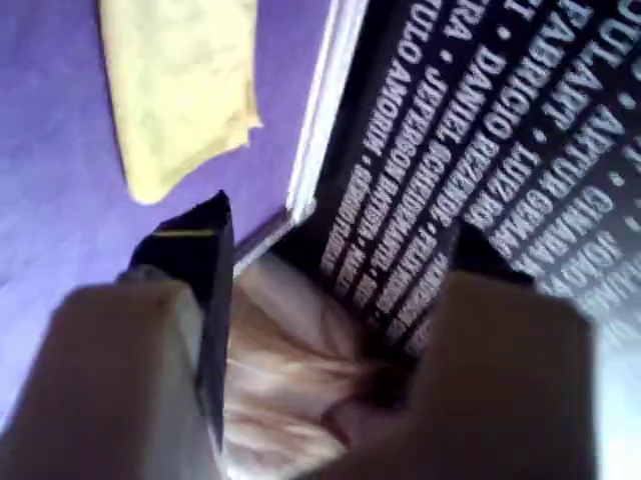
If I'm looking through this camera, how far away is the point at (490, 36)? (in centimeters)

52.8 centimetres

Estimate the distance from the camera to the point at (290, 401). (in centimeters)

100.8 centimetres

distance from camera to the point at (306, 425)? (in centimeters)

100.9 centimetres

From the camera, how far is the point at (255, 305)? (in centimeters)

102.6 centimetres

